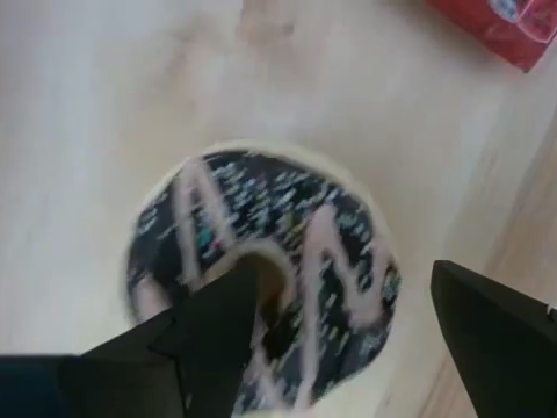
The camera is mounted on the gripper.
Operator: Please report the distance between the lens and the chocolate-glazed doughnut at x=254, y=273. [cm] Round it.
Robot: Approximately 10 centimeters
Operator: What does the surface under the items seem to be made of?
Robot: It seems to be made of light-coloured wood.
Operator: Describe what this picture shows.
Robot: A blurry close-up shows a doughnut with dark icing and pink drizzle on a pale wooden surface, with dark gripper fingers at the bottom and part of a shiny red item at the top right.
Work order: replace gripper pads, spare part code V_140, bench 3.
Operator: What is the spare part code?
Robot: V_140
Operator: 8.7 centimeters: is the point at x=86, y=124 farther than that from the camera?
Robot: Yes
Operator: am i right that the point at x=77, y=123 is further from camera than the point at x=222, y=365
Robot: Yes
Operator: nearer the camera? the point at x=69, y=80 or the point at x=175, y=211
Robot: The point at x=175, y=211
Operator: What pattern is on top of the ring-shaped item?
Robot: It has pink zigzag lines over a dark top with small pale flecks.
